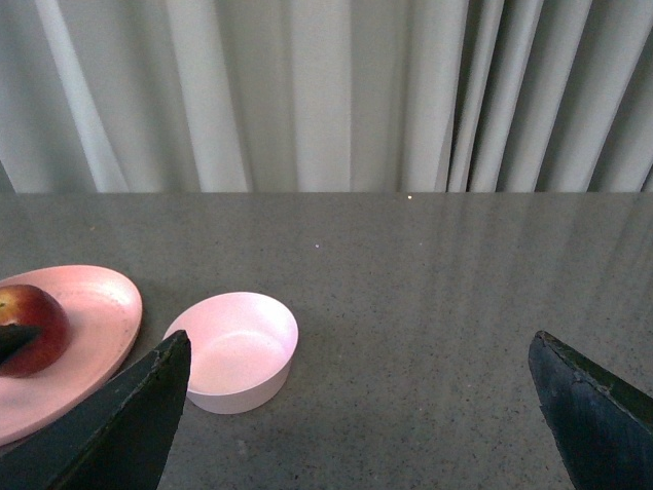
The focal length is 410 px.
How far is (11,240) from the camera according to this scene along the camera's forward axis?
581 mm

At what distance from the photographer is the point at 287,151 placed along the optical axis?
69.3 cm

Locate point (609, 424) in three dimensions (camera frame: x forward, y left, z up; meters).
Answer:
(0.075, -0.053, -0.033)

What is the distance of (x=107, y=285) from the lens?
1.538 ft

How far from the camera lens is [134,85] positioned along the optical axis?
0.621m

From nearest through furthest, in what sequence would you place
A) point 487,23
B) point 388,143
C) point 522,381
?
1. point 522,381
2. point 487,23
3. point 388,143

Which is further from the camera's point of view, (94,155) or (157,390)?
(94,155)

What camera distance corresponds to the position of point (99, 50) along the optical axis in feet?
1.898

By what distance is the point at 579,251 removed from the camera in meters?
0.559

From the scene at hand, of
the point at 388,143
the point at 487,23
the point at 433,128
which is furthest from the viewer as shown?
the point at 388,143

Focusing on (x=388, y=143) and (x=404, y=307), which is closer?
(x=404, y=307)

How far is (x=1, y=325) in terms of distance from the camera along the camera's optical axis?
34.0 cm

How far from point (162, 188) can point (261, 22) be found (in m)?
0.324

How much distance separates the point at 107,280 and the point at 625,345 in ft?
1.855

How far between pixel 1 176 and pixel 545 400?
874mm

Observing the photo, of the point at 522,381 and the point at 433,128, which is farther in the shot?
the point at 433,128

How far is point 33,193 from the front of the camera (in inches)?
27.82

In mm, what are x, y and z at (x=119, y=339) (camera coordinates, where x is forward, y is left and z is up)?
(411, 209, -96)

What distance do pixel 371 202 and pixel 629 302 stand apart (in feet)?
1.231

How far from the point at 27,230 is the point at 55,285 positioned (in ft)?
0.631

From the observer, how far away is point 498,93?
23.67 inches

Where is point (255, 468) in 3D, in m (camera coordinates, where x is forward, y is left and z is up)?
(0.309, 0.054, -0.172)

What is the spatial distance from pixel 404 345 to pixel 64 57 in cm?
60.6
